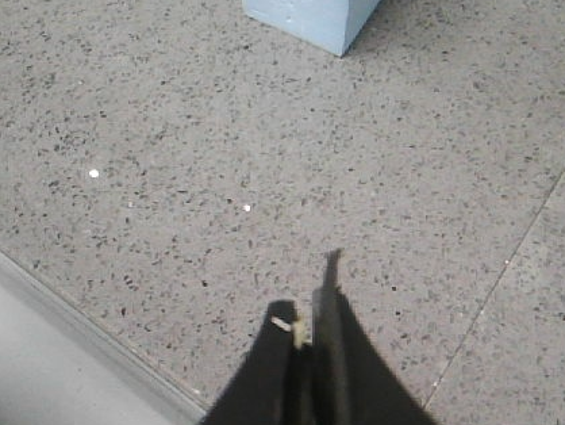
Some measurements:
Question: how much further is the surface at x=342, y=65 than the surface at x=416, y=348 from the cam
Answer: 0.059 m.

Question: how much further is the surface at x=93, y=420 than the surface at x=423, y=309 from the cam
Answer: 0.732 m.

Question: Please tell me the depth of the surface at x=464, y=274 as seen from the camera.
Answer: 0.291 m.

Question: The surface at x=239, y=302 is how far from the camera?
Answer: 0.286 m.

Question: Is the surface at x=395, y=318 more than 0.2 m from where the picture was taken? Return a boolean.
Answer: True

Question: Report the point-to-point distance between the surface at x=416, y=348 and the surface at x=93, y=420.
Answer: 0.847 m.

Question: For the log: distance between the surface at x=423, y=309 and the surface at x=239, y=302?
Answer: 0.078 m.

